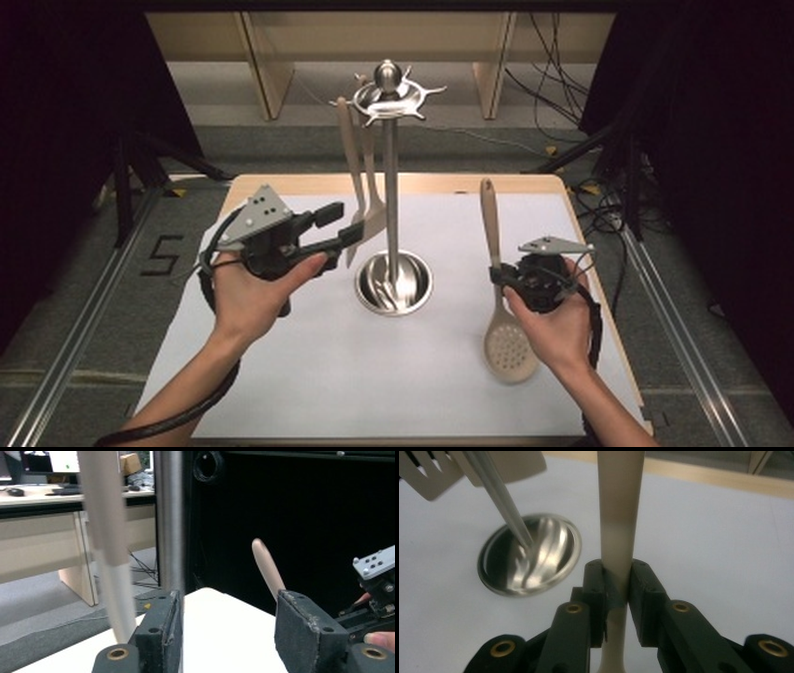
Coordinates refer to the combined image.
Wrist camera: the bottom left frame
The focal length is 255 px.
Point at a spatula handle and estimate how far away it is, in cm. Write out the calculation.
Location: (107, 539)
Opposite edges: (95, 547), (127, 543)
Apparent span = sqrt((127 - 95)^2 + (547 - 543)^2) = 32 px
Real span ≈ 1.8 cm
Distance = focal length * real span / apparent span = 255 * 1.8 / 32 = 14.3 cm
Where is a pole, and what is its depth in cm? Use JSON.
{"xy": [170, 522], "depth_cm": 17.1}
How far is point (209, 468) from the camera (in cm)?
132.6
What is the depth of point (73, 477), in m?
1.721
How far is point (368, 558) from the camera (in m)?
0.281
